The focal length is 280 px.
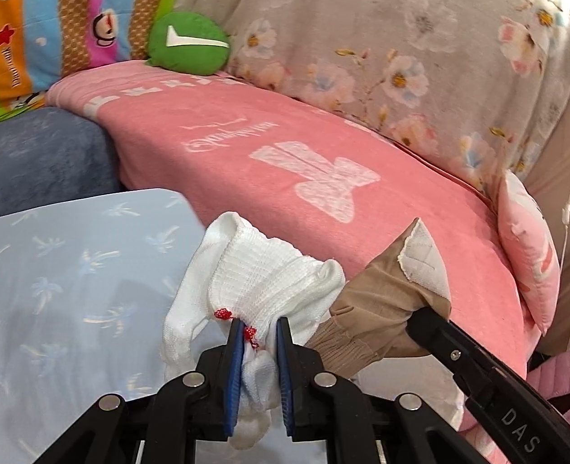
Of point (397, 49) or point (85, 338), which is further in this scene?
point (397, 49)

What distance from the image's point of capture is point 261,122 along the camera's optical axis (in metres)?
0.653

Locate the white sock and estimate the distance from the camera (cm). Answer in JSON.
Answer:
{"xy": [256, 271], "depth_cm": 12.5}

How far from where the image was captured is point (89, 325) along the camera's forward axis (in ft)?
0.704

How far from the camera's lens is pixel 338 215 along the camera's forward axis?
424mm

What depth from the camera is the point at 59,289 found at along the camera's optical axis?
0.227 metres

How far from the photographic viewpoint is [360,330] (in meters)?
0.128

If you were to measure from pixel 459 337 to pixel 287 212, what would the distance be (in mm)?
320

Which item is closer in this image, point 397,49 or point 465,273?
point 465,273

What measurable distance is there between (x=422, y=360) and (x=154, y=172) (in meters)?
0.591

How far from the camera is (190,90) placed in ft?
2.335

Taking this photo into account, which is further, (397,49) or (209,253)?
(397,49)

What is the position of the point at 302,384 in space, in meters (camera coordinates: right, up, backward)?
(0.006, -0.045, -0.074)

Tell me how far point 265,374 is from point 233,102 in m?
0.766

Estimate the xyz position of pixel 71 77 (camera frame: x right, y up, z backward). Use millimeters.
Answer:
(-697, 548, -619)

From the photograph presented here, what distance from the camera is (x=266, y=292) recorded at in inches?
4.65

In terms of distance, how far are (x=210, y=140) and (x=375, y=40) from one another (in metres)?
0.680

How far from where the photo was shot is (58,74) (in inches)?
22.91
